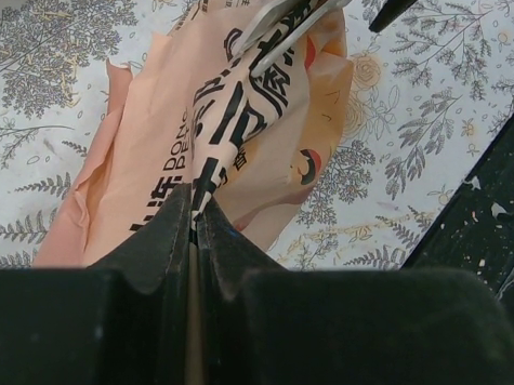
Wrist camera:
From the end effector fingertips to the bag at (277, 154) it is 4.1 cm.
